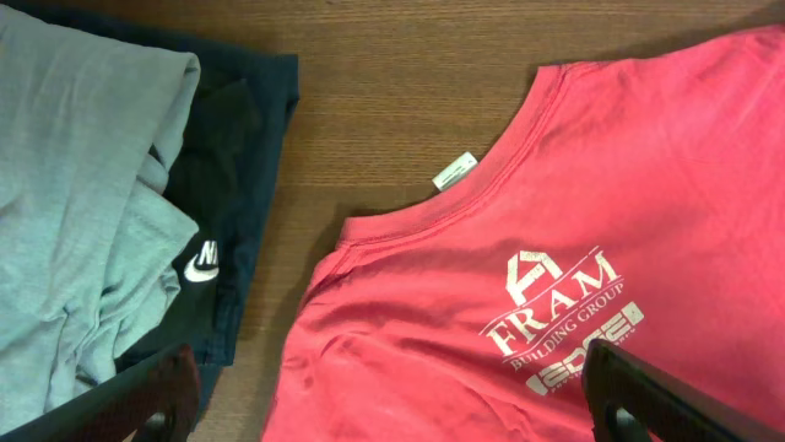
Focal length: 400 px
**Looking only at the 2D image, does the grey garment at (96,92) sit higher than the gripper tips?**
Yes.

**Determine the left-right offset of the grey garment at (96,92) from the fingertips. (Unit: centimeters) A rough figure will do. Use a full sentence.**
The off-center distance of the grey garment at (96,92) from the gripper centerline is 15 cm to the left.

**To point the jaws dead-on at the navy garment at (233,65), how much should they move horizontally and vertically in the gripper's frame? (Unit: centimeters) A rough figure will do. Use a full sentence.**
Aligning the claw with the navy garment at (233,65) in the gripper's own frame takes 10 cm to the left and 5 cm up.

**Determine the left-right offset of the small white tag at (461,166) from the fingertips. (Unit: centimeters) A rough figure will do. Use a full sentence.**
The off-center distance of the small white tag at (461,166) from the gripper centerline is 5 cm to the right.

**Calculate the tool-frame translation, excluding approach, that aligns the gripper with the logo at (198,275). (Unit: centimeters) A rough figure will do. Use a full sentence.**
Aligning the claw with the logo at (198,275) in the tool frame takes 12 cm to the left and 6 cm down.

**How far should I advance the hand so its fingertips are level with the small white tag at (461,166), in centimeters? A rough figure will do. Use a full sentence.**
The remaining forward travel before the fingers are even with the small white tag at (461,166) is 20 cm.

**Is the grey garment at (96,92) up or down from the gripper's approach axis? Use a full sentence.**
For pointing at the grey garment at (96,92), the required vertical shift in the gripper's own frame is up.

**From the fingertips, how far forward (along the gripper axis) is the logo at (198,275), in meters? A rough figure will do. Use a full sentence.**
Moving straight along its axis, the tool tip reaches the level of the logo at (198,275) after 0.13 m.

